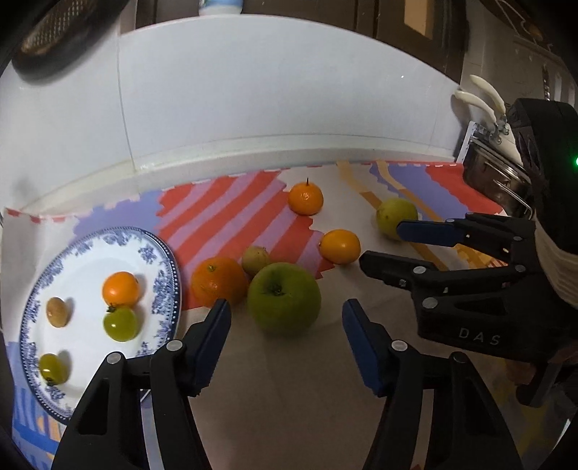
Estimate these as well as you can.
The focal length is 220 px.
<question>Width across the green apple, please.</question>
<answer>1.9 inches</answer>
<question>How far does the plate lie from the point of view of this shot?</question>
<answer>7.1 inches</answer>
